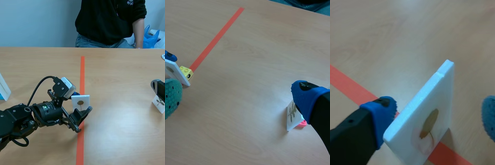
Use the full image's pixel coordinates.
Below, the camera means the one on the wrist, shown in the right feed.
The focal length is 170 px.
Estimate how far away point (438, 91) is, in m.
0.093
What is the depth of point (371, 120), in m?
0.101
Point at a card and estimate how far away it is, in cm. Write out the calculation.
Position in the image: (424, 123)
Edges: (397, 156), (453, 82)
Apparent size = sqrt((453 - 397)^2 + (156 - 82)^2) = 93 px
Actual size: about 5.4 cm
Depth = focal length * actual size / apparent size = 170 * 5.4 / 93 = 9.9 cm
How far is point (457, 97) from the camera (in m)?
0.175
